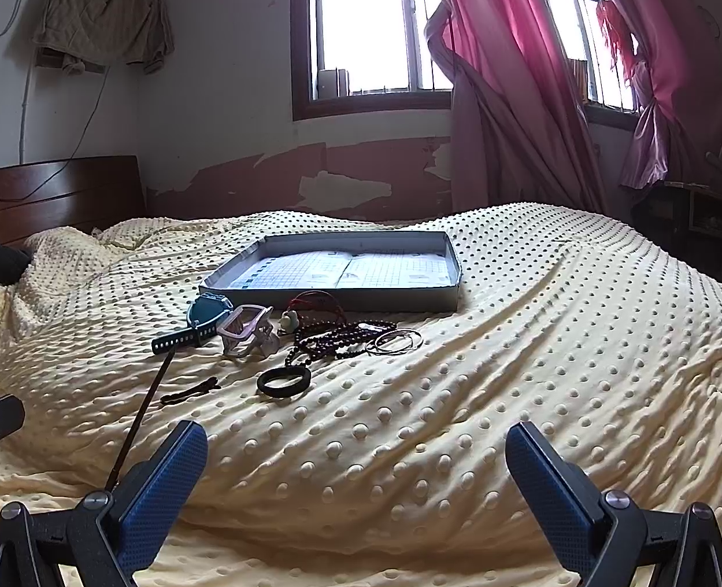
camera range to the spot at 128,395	0.268 m.
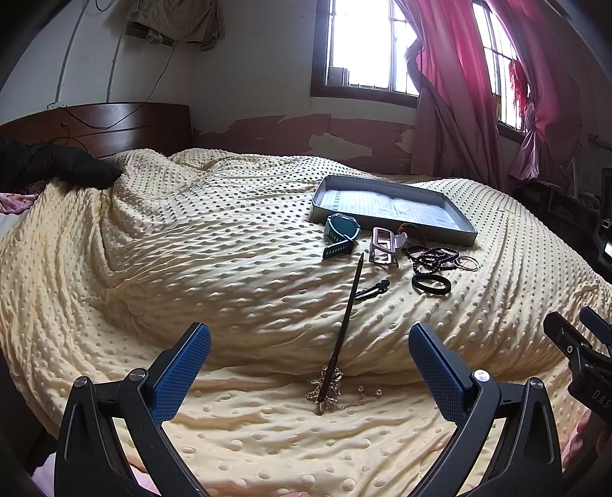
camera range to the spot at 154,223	0.349 m.
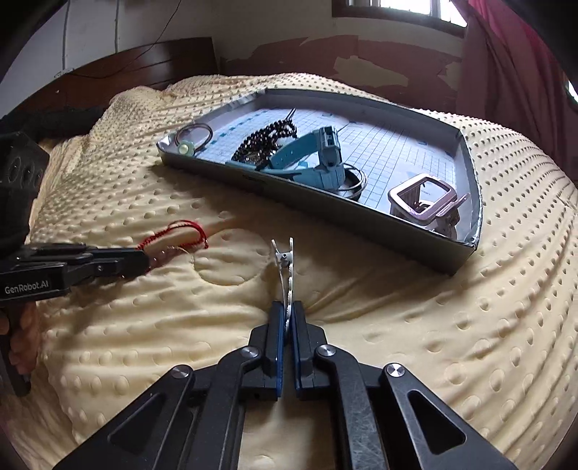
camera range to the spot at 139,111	0.487 m.
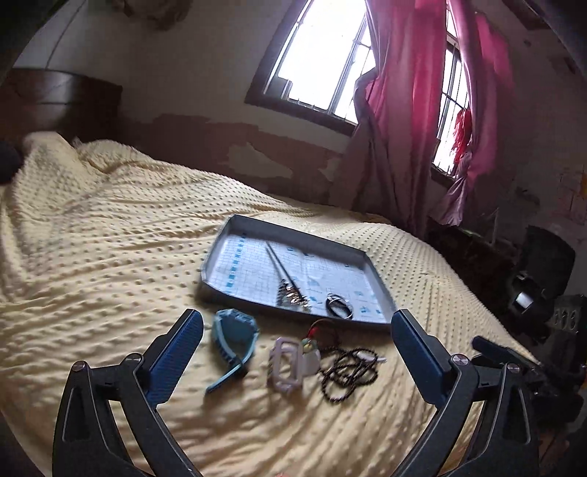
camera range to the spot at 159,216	0.411 m.
